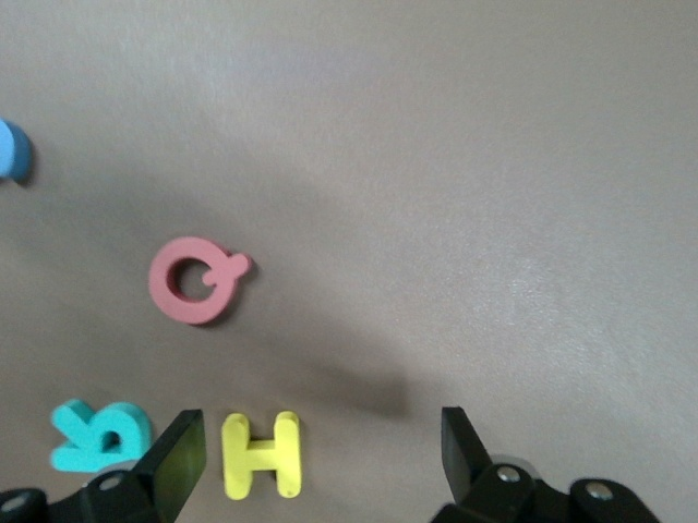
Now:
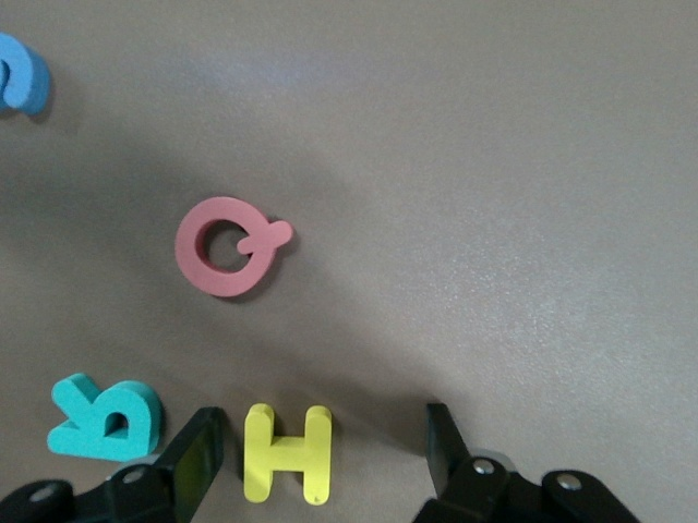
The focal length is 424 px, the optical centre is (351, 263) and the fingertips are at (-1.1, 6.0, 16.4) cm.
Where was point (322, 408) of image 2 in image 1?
[290, 413]
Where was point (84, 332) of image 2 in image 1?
[77, 364]
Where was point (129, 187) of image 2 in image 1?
[106, 234]
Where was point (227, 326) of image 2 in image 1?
[201, 347]
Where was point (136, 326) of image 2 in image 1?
[122, 354]
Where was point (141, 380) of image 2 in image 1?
[129, 401]
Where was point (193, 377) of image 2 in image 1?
[174, 394]
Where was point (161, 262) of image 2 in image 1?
[139, 297]
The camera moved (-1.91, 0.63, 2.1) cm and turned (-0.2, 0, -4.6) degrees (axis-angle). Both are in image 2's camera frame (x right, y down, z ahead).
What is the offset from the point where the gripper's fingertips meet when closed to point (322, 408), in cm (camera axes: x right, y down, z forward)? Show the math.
Same point in image 1: (290, 413)
Lens distortion: small
Without the rotation = (290, 413) rotated by (0.2, 0, 4.6) degrees = (278, 406)
Disparity in x = 278 - 322 = -44 px
Pixels from centre = 278 - 351 = -73 px
Depth = (focal length * move right - pixels from centre * move ahead) / disparity = (424 * (-1.91) - (-73) * 2.1) / (-44) = (-809.84 - (-153.3)) / (-44) = -656.54 / (-44) = 14.9 cm
Right of the camera = (x - centre x) * depth / focal length = (322 - 351) * 14.9 / 424 = -1.0 cm
Down from the camera = (y - centre y) * depth / focal length = (408 - 263) * 14.9 / 424 = 5.1 cm
Offset = (right, down, depth) - fingertips = (-1.0, 5.1, 14.9) - (-1.1, 6.0, 16.4) = (0.1, -0.9, -1.5) cm
Between the fingers? yes
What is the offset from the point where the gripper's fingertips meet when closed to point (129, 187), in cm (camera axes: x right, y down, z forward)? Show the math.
Same point in image 1: (106, 234)
Lens distortion: small
Without the rotation = (106, 234) rotated by (0.2, 0, 4.6) degrees = (109, 213)
Disparity in y = 213 - 187 = 26 px
Pixels from centre = 213 - 263 = -50 px
Depth = (focal length * move down - pixels from centre * move ahead) / disparity = (424 * 0.63 - (-50) * 2.1) / 26 = (267.12 - (-105)) / 26 = 372.12 / 26 = 14.3 cm
Right of the camera = (x - centre x) * depth / focal length = (129 - 351) * 14.3 / 424 = -7.5 cm
Down from the camera = (y - centre y) * depth / focal length = (187 - 263) * 14.3 / 424 = -2.6 cm
Offset = (right, down, depth) - fingertips = (-7.5, -2.6, 14.3) - (-1.1, 6.0, 16.4) = (-6.4, -8.6, -2.1) cm
Between the fingers? no
